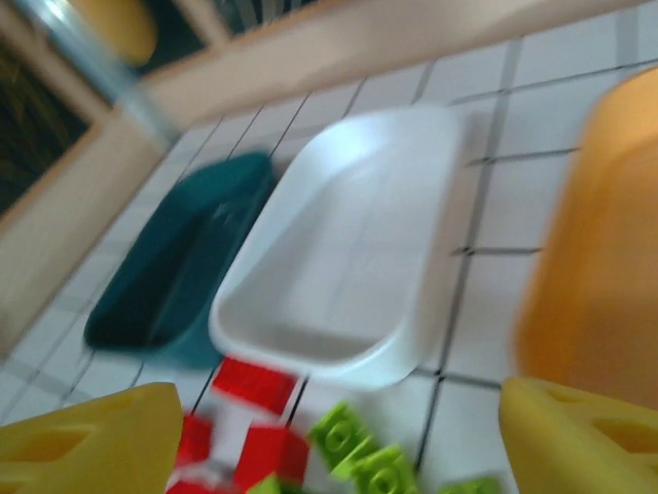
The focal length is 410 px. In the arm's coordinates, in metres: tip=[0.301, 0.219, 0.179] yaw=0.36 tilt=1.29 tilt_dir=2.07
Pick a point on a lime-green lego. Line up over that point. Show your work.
Lime-green lego: at (385, 472)
Where the gripper would land: below the image
Offset right in the image ≈ -0.044 m
Offset up in the image ≈ 0.030 m
Image right, in the arm's axes = (cos(yaw), sin(yaw)) = (cos(0.36), sin(0.36)) = (0.936, 0.352)
Image up, in the arm's axes = (-sin(yaw), cos(yaw)) = (-0.352, 0.936)
Move = offset right × image right + offset up × image up = -0.044 × (0.936, 0.352) + 0.030 × (-0.352, 0.936) = (-0.052, 0.013) m
New position = tip + move = (0.301, 0.219) + (-0.052, 0.013) = (0.249, 0.232) m
Length of the move = √((-0.052)² + 0.013²) = 0.054 m
Already lined up (within 0.02 m)? 0.054 ≥ 0.02, so no
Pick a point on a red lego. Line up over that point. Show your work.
Red lego: at (275, 450)
Where the gripper would land: below the image
Offset right in the image ≈ -0.111 m
Offset up in the image ≈ 0.049 m
Image right, in the arm's axes = (cos(yaw), sin(yaw)) = (cos(0.36), sin(0.36)) = (0.936, 0.352)
Image up, in the arm's axes = (-sin(yaw), cos(yaw)) = (-0.352, 0.936)
Move = offset right × image right + offset up × image up = -0.111 × (0.936, 0.352) + 0.049 × (-0.352, 0.936) = (-0.121, 0.007) m
New position = tip + move = (0.301, 0.219) + (-0.121, 0.007) = (0.180, 0.226) m
Length of the move = √((-0.121)² + 0.007²) = 0.121 m
Already lined up (within 0.02 m)? 0.121 ≥ 0.02, so no
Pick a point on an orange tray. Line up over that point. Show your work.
Orange tray: at (588, 324)
Where the gripper would land: below the image
Offset right in the image ≈ 0.083 m
Offset up in the image ≈ 0.093 m
Image right, in the arm's axes = (cos(yaw), sin(yaw)) = (cos(0.36), sin(0.36)) = (0.936, 0.352)
Image up, in the arm's axes = (-sin(yaw), cos(yaw)) = (-0.352, 0.936)
Move = offset right × image right + offset up × image up = 0.083 × (0.936, 0.352) + 0.093 × (-0.352, 0.936) = (0.045, 0.116) m
New position = tip + move = (0.301, 0.219) + (0.045, 0.116) = (0.346, 0.335) m
Length of the move = √(0.045² + 0.116²) = 0.124 m
Already lined up (within 0.02 m)? 0.124 ≥ 0.02, so no
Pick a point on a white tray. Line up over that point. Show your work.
White tray: at (327, 290)
Where the gripper would land: below the image
Offset right in the image ≈ -0.085 m
Offset up in the image ≈ 0.183 m
Image right, in the arm's axes = (cos(yaw), sin(yaw)) = (cos(0.36), sin(0.36)) = (0.936, 0.352)
Image up, in the arm's axes = (-sin(yaw), cos(yaw)) = (-0.352, 0.936)
Move = offset right × image right + offset up × image up = -0.085 × (0.936, 0.352) + 0.183 × (-0.352, 0.936) = (-0.144, 0.141) m
New position = tip + move = (0.301, 0.219) + (-0.144, 0.141) = (0.157, 0.360) m
Length of the move = √((-0.144)² + 0.141²) = 0.202 m
Already lined up (within 0.02 m)? 0.202 ≥ 0.02, so no
